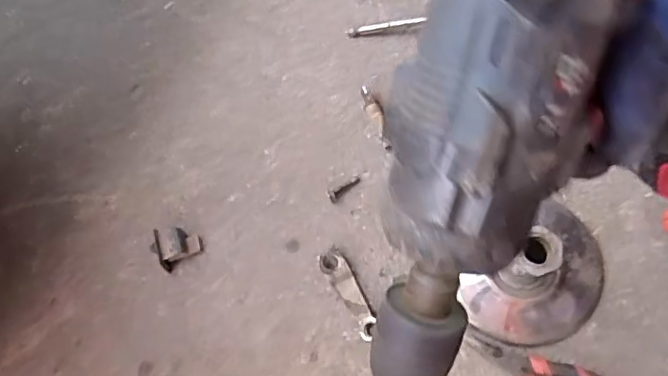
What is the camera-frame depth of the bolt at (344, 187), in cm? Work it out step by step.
Edge pixels: (329, 200), (359, 175)
Actual size across the line of sight ≈ 3.8 cm
Apparent size = √((359 - 329)² + (200 - 175)²) = 39 px
Focal length ≈ 600 px
Distance from the camera = focal length · actual size / apparent size = 600 · 3.8 / 39 = 58.5 cm
